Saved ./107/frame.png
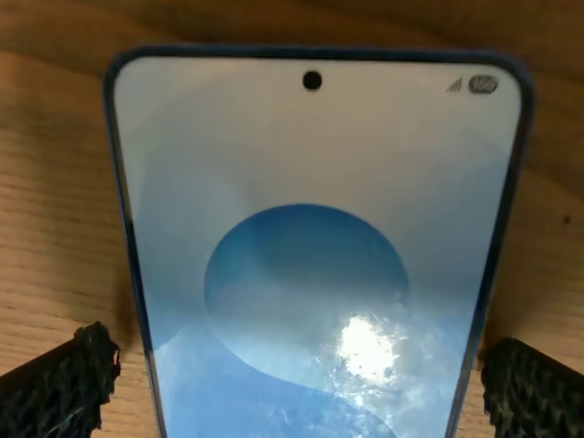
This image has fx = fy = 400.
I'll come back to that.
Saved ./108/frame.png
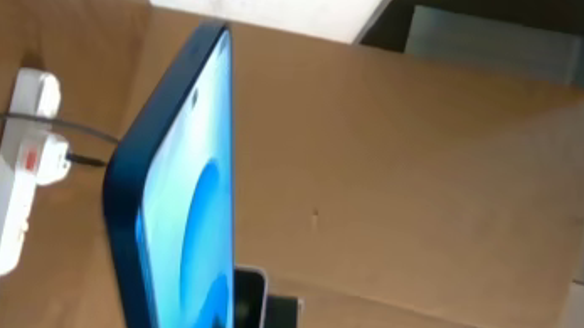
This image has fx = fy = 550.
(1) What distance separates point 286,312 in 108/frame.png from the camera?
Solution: 11.3 inches
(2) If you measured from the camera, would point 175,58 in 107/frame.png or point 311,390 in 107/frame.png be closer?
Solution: Point 175,58 in 107/frame.png
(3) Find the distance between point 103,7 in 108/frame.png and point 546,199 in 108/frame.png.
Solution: 28.8 inches
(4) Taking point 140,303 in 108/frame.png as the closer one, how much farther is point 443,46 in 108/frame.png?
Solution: 33.3 inches
